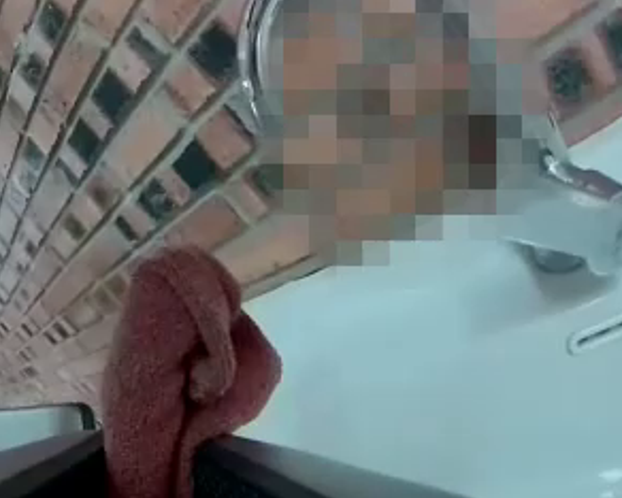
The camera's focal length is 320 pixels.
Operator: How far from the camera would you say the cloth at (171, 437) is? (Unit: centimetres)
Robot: 8
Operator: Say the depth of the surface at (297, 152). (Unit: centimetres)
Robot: 30
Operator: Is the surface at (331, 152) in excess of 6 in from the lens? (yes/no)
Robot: yes
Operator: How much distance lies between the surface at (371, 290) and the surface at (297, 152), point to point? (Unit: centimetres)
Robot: 15
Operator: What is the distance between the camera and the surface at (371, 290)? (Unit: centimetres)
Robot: 33
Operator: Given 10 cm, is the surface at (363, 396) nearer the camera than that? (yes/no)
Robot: no
